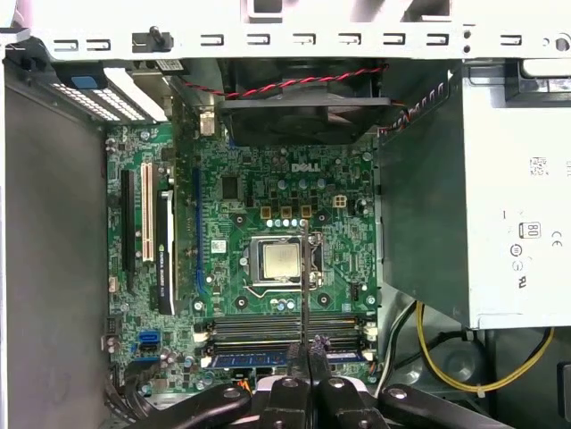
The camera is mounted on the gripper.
- the point at column 169, row 225 z-depth (inches): 9.9
- estimated depth of the point at column 536, row 70 (inches): 7.0
- the point at column 127, row 335 camera depth (inches): 12.4
- the point at column 502, row 324 depth from viewpoint (inches): 7.3
- real distance the point at column 169, row 225 to the point at column 502, row 324 (inches): 8.4
